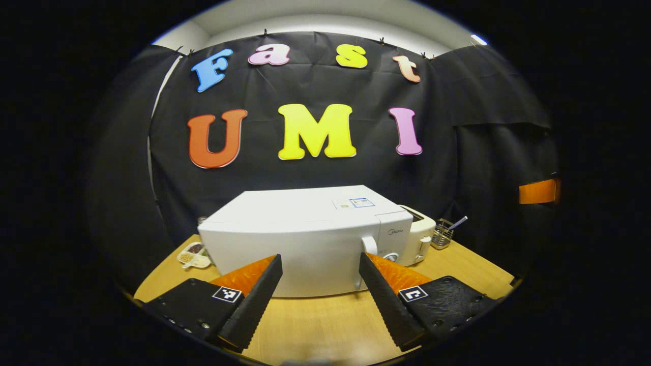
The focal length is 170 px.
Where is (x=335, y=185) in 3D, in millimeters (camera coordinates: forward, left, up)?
(721, -51, 1)

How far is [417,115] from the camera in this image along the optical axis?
707 mm

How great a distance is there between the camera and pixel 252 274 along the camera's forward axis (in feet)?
0.33

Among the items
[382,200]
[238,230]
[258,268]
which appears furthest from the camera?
[382,200]

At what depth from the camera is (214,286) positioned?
0.06 m

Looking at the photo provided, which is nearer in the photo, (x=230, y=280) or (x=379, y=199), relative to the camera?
(x=230, y=280)

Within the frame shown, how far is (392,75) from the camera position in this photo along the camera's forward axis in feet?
2.21

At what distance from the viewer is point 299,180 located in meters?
0.69

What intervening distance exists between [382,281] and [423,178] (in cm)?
83.7

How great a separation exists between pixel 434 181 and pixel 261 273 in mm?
930

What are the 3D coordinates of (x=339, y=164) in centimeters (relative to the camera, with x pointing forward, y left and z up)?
(71.4, -6.9, 10.3)

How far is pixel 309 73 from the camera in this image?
62.6 centimetres

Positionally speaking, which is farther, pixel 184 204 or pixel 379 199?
pixel 184 204

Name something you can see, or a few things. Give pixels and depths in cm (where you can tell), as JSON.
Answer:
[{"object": "wooden table", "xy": [325, 325]}, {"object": "small divided white dish", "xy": [193, 254]}, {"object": "white box-shaped microwave oven", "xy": [305, 239], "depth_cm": 23.5}]

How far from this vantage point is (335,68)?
0.64 m

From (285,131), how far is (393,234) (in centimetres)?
60.2

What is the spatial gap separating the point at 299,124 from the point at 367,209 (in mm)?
538

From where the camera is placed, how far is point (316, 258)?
0.25 m
